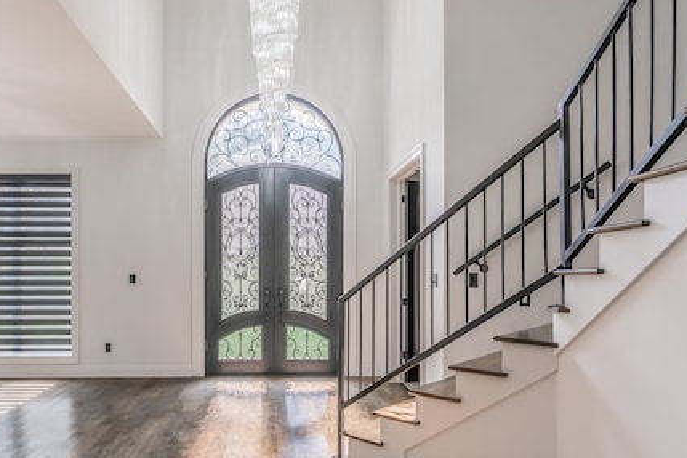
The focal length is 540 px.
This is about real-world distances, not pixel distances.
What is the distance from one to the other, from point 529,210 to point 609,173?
1.84ft

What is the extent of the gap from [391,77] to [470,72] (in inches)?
77.5

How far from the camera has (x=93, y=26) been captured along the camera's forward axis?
12.4 ft

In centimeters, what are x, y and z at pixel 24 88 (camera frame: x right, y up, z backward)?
(-270, 119, -447)

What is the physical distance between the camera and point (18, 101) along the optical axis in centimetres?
479

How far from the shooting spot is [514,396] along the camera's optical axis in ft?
9.07

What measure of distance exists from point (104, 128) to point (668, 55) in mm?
5065

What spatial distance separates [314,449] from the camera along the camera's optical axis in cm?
366

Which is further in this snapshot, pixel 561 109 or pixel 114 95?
pixel 114 95

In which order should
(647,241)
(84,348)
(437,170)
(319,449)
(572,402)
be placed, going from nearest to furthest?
(647,241) < (572,402) < (319,449) < (437,170) < (84,348)

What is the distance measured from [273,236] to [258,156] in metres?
0.96

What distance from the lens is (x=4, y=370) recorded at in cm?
579

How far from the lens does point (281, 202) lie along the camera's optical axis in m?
6.34

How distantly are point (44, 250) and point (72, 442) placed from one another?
10.0ft

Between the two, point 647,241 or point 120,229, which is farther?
point 120,229

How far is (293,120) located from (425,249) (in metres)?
2.64

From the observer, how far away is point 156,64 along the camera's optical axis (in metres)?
5.79

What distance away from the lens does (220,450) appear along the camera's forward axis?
11.7 feet

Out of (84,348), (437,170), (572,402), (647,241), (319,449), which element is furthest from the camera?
(84,348)

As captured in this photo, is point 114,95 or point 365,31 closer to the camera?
point 114,95

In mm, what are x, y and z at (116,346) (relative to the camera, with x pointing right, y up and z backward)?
(-2593, -1341, -5930)

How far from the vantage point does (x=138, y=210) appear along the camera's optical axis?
6.06 meters

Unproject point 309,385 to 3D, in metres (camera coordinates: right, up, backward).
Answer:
(-0.37, -1.68, -5.74)
